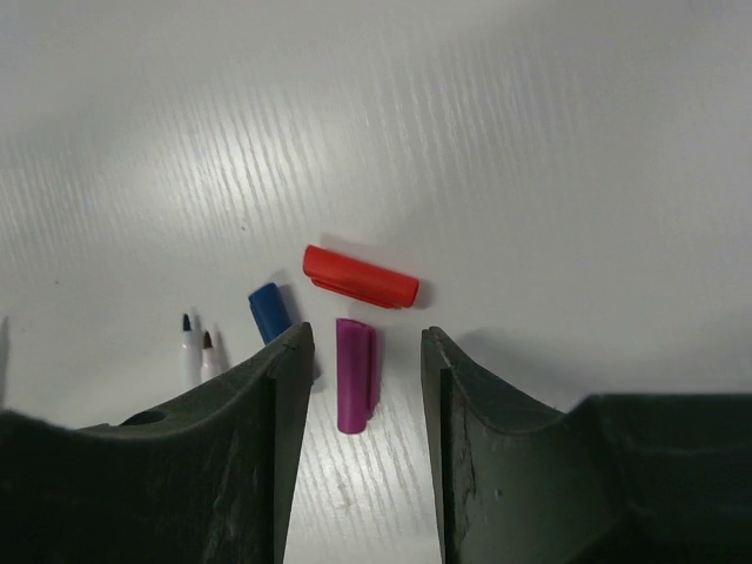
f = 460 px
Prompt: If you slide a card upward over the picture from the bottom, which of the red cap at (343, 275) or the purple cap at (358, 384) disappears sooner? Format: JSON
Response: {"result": "the purple cap"}

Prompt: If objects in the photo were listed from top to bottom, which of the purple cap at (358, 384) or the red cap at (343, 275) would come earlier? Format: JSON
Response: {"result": "the red cap"}

